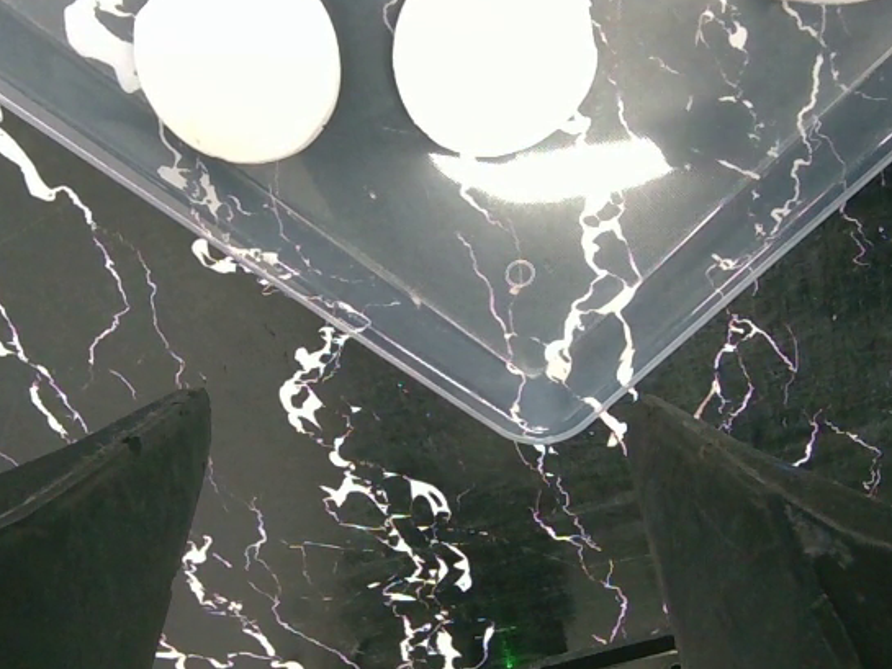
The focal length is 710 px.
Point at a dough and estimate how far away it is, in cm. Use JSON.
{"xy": [238, 61], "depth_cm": 21.1}
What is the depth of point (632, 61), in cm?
22.6
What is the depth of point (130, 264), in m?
0.26
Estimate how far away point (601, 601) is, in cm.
35.9
